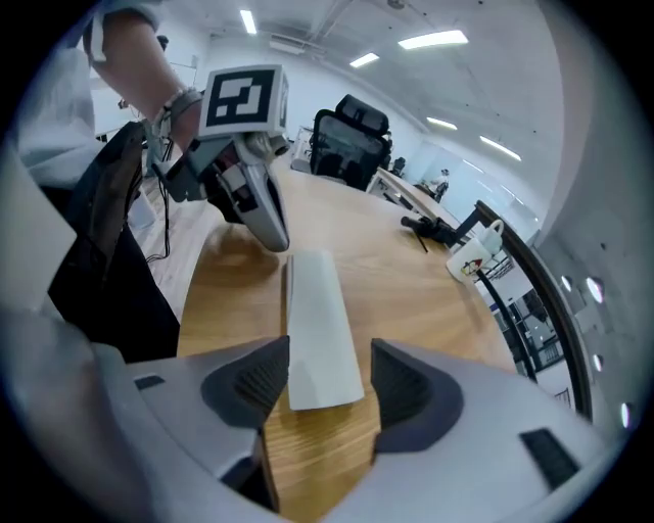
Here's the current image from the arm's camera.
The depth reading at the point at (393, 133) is 4.1 meters.
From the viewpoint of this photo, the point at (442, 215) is 1.3 meters away.
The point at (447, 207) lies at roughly 4.1 meters from the camera.
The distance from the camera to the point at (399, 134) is 4.1 meters.
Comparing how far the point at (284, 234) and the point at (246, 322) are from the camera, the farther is the point at (284, 234).
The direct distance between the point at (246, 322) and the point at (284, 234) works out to 0.1 meters.
